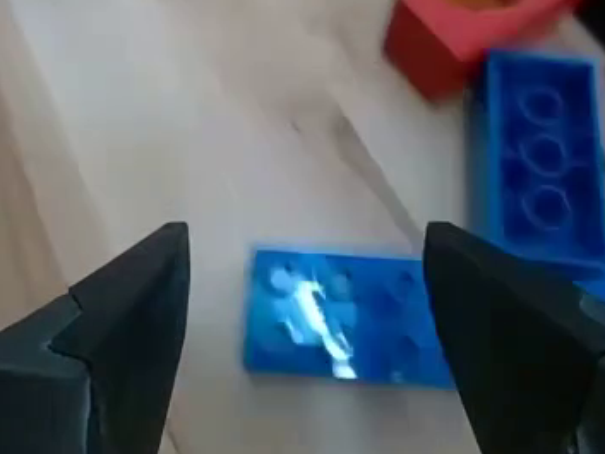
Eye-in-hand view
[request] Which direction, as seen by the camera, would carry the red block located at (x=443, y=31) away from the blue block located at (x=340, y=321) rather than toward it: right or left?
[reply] right
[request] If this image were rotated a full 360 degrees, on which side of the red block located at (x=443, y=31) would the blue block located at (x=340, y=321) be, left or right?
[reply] left
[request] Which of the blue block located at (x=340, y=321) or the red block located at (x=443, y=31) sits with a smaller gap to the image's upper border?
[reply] the red block
